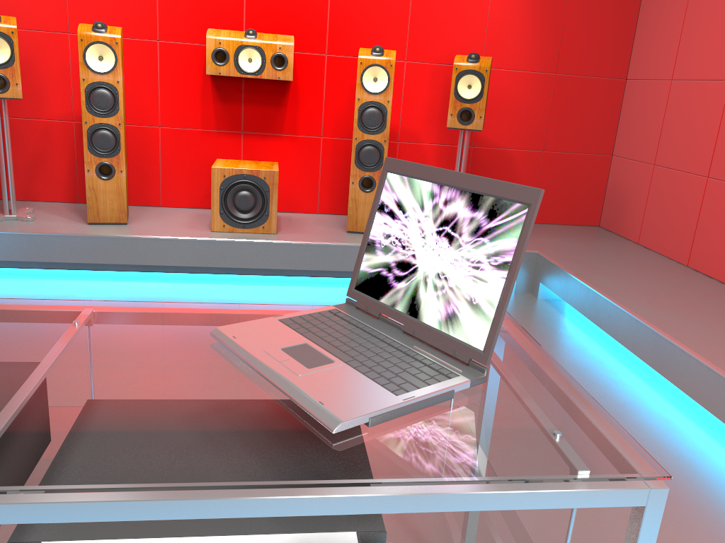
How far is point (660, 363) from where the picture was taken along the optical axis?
244cm

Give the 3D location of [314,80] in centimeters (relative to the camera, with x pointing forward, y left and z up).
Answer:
(390, 30, 119)

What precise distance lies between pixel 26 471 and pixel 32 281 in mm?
2923

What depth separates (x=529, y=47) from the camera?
13.2 feet

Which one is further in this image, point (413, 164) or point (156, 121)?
point (156, 121)

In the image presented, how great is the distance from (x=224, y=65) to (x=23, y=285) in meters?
1.61

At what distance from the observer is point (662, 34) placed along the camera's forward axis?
380 centimetres

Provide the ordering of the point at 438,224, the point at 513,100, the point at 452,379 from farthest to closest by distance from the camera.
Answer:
the point at 513,100, the point at 438,224, the point at 452,379

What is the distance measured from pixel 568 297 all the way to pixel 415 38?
74.0 inches

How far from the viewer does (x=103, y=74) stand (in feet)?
10.6

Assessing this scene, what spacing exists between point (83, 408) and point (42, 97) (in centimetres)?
354

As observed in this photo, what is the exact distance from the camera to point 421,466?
705mm

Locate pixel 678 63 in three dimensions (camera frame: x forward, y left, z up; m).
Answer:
(3.64, -1.83, 1.21)

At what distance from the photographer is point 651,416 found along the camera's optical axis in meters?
2.31

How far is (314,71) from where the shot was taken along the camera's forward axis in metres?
3.89

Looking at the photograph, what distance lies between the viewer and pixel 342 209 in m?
4.17

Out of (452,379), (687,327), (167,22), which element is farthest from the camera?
(167,22)

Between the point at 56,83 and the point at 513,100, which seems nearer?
the point at 56,83

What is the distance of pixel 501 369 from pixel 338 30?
10.9 ft

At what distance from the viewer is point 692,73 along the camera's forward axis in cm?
351

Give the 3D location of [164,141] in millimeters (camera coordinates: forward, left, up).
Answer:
(3884, 1224, 808)

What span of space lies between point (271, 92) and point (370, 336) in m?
3.18

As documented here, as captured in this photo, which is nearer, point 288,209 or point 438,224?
point 438,224
